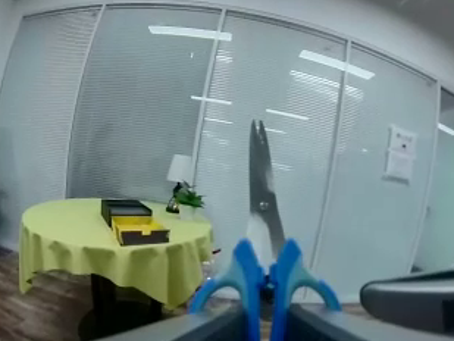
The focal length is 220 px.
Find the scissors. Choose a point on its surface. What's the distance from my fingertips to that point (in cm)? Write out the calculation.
Where the fingertips would meet: at (273, 298), depth ~ 11.0 cm
Scissors: at (246, 277), depth ~ 10.8 cm
Forward = object depth - fingertip depth = 10.8 - 11.0 = -0.2 cm
Right of the fingertips ~ -1.4 cm
Down from the fingertips ~ -1.3 cm
Distance = sqrt(forward**2 + right**2 + down**2) = sqrt((-0.2)**2 + (-1.4)**2 + (-1.3)**2) = 1.9 cm
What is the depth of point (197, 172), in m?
1.645
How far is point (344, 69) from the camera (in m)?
1.685
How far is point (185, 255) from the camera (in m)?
0.898
